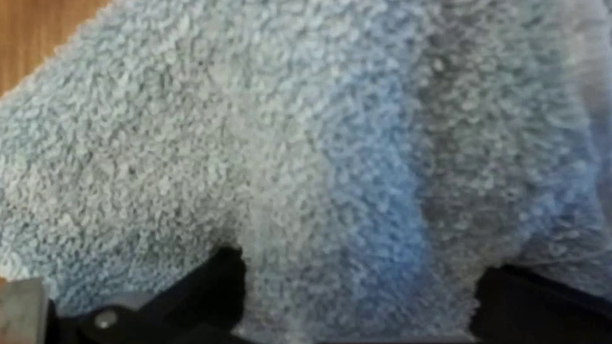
Give me the range from the camera to the cloth seen at (x=166, y=119). No need to be exact.

12 cm, roughly.

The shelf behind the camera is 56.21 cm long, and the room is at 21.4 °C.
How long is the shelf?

56.21 cm

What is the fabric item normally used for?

Drying or wiping things

Of the spot at (x=90, y=306) and the spot at (x=573, y=174), which is a longer way from the camera?

The spot at (x=90, y=306) sits farther back.

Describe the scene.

A pale blue-grey, fluffy towel-like cloth fills most of the view, with soft folds running through it. A bit of brown, wood-like surface shows at the top left. Dark gripper parts are visible along the bottom edge.

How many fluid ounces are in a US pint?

16 fluid ounces

Estimate how far from the lens the spot at (x=231, y=23) is. No need to be exact.

12 cm from the camera.

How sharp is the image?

Soft and somewhat blurry

Camera-to-spot at (x=475, y=129) range? No need to be exact.

Somewhere near 12 cm.

